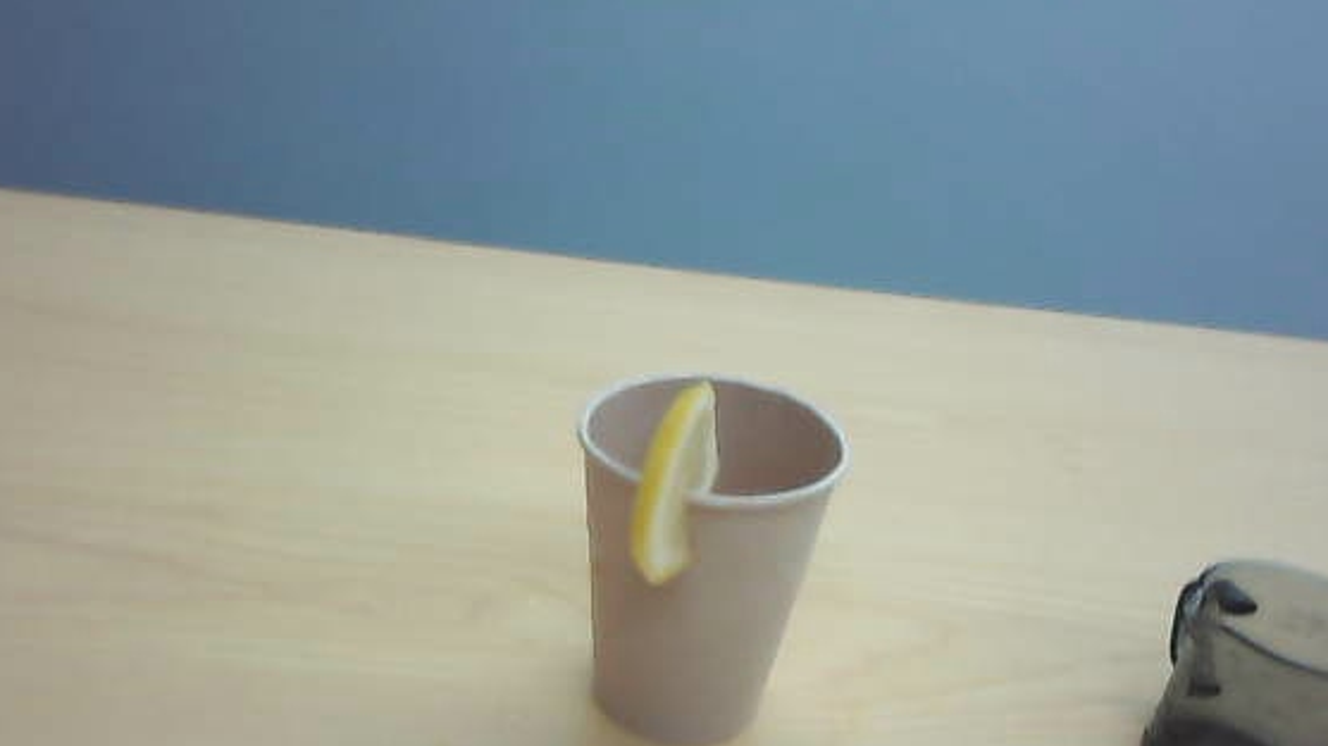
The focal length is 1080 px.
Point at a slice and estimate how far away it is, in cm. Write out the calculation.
Location: (673, 485)
Opposite edges: (644, 580), (707, 380)
Size in the image = √((707 − 644)² + (580 − 380)²) = 210 px
Real size ≈ 4.9 cm
Depth = focal length × real size ÷ size in the image = 1080 × 4.9 ÷ 210 = 25.2 cm
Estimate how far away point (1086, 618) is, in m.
0.404
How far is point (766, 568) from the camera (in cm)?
28.3
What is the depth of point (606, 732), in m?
0.321
